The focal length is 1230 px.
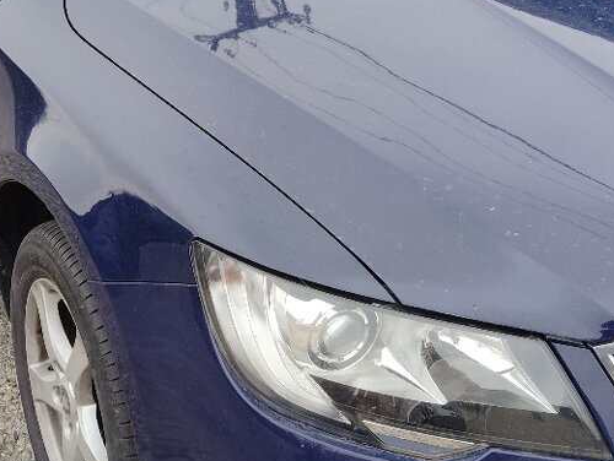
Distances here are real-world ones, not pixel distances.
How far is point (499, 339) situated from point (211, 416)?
18.4 inches

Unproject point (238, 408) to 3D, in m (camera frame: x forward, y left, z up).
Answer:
(1.92, 0.11, -0.28)

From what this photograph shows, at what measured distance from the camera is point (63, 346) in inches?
97.4

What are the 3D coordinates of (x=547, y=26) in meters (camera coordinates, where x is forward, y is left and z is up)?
(2.51, -0.48, 0.41)

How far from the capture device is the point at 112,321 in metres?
2.13

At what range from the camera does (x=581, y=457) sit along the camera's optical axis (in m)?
1.82

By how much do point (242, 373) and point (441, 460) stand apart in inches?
12.7

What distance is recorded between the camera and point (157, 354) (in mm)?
2044

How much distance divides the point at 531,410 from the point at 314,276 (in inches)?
14.3

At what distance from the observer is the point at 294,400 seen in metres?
1.90

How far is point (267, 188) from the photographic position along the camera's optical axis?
6.50 feet

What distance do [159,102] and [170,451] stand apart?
610 mm

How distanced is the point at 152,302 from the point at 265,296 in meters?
0.23

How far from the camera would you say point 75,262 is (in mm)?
2249

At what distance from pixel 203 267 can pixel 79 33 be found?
683 mm

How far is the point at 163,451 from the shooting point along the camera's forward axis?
208 cm

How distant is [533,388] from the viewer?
184 cm

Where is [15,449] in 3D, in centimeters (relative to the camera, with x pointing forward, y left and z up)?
(300, 72, -54)
